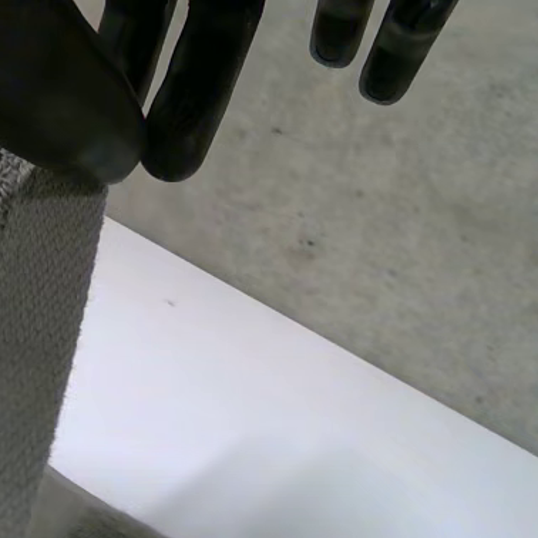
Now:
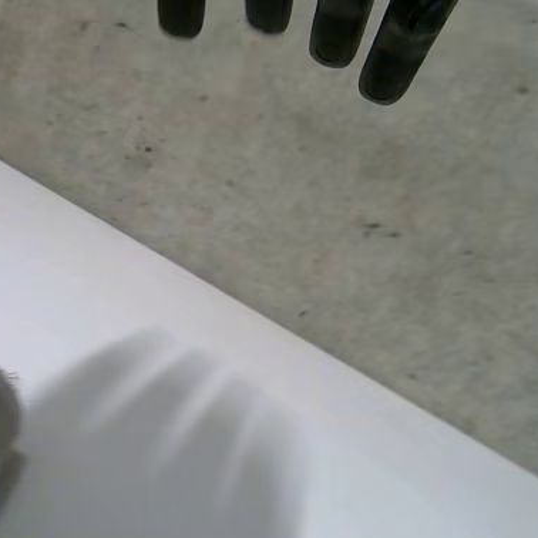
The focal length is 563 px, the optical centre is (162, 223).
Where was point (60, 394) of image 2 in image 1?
[256, 505]
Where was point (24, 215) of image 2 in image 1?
[206, 318]
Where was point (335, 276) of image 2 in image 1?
[511, 363]
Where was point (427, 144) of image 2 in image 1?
out of view
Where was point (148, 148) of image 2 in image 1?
[310, 242]
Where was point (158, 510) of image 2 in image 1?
out of view
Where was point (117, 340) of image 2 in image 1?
[298, 446]
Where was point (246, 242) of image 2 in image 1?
[414, 329]
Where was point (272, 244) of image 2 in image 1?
[440, 330]
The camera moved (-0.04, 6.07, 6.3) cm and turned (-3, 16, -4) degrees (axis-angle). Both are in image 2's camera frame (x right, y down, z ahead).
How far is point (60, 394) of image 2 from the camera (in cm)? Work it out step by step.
Match in image 1: (256, 505)
Lens distortion: small
Without the rotation = (256, 505) rotated by (3, -16, 4) degrees = (79, 469)
Shift in y = 469 - 394 = 75 px
Pixels from centre = 469 - 223 = 246 px
Depth = (focal length * move down - pixels from centre * move ahead) / shift = (563 * 6.07 - 246 * 6.3) / 75 = (3417.41 - 1549.8) / 75 = 1867.61 / 75 = 24.9 cm
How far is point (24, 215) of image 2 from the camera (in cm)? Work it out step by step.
Match in image 1: (206, 318)
Lens distortion: small
Without the rotation = (206, 318) rotated by (3, -16, 4) degrees = (42, 287)
Shift in y = 287 - 215 = 72 px
Pixels from centre = 287 - 223 = 64 px
Depth = (focal length * move down - pixels from centre * move ahead) / shift = (563 * 6.07 - 64 * 6.3) / 72 = (3417.41 - 403.2) / 72 = 3014.21 / 72 = 41.9 cm
